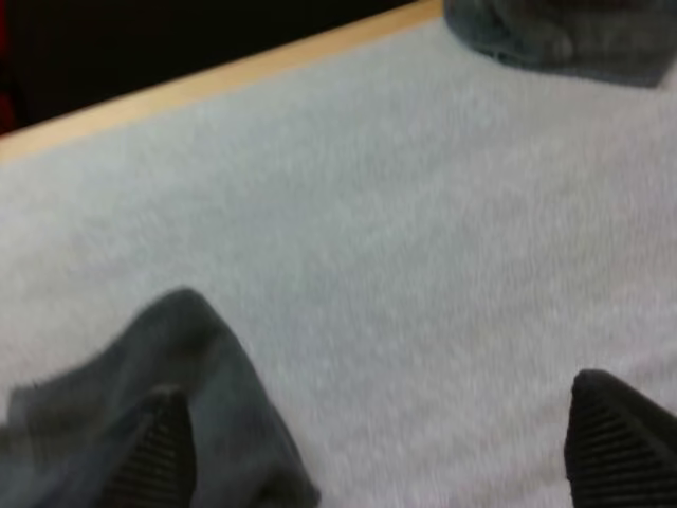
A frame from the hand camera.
Measured from the camera, pixel (347,345) is 42.3 centimeters away.
Relative to the camera, pixel (372,468) sits at a depth of 36.0 centimeters.
The z-distance from the camera to pixel (373,277) is 46.2 centimeters.
In this image, the depth of pixel (8,344) is roughly 46.7 centimeters.
From where the picture was taken, pixel (169,66) is about 116.9 centimeters away.
